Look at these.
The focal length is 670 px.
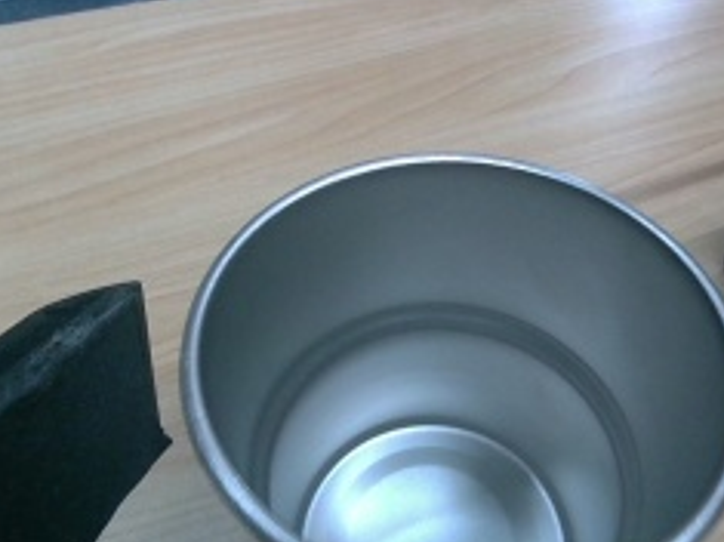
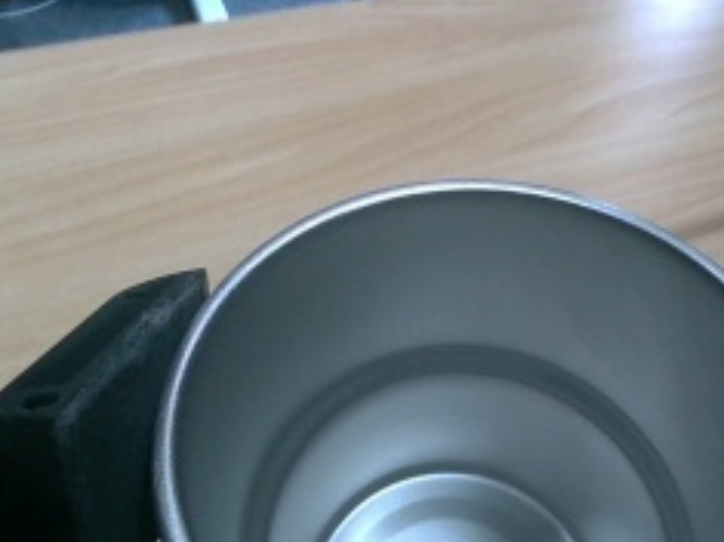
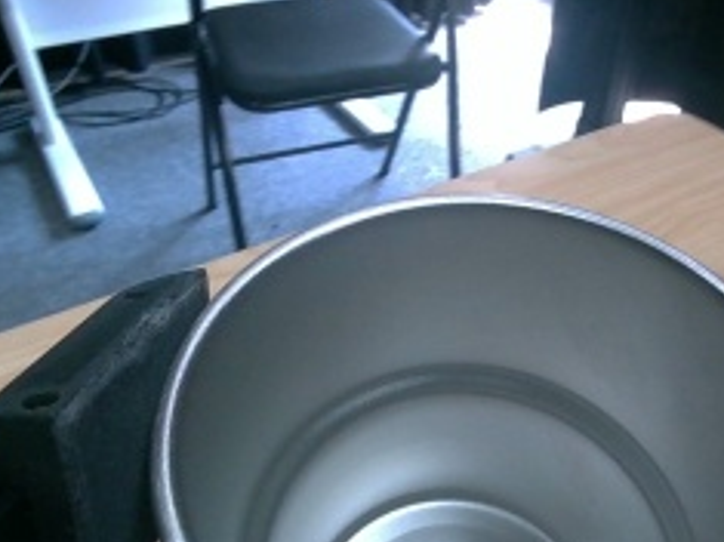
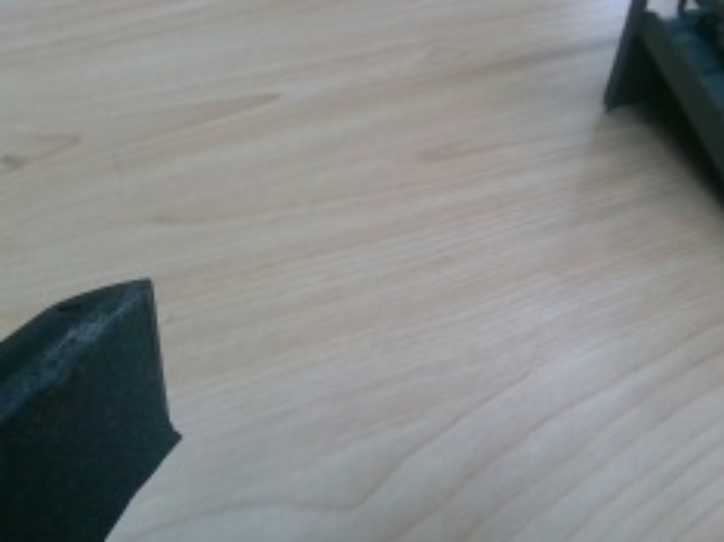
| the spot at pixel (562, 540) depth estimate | 14.8 centimeters |
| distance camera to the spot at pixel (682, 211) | 21.9 centimeters |
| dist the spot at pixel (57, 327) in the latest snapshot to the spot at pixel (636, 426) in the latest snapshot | 14.2 centimeters |
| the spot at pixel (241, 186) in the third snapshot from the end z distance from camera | 25.1 centimeters |
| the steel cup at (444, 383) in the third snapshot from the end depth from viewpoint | 11.0 centimeters |
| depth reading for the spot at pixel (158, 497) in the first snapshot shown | 16.7 centimeters |
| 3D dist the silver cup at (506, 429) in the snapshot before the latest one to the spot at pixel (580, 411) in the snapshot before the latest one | 1.5 centimeters |
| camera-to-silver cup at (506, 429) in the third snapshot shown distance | 11.2 centimeters |
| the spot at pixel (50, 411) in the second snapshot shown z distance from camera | 6.6 centimeters |
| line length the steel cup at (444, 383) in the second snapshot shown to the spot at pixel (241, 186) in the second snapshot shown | 16.0 centimeters |
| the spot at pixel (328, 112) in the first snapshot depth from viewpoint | 27.3 centimeters |
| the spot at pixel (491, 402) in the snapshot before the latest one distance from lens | 11.1 centimeters |
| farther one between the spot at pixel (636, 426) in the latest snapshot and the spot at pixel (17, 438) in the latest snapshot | the spot at pixel (636, 426) in the latest snapshot |
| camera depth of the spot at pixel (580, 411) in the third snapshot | 10.2 centimeters |
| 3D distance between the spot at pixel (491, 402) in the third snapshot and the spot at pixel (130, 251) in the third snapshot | 140.6 centimeters |
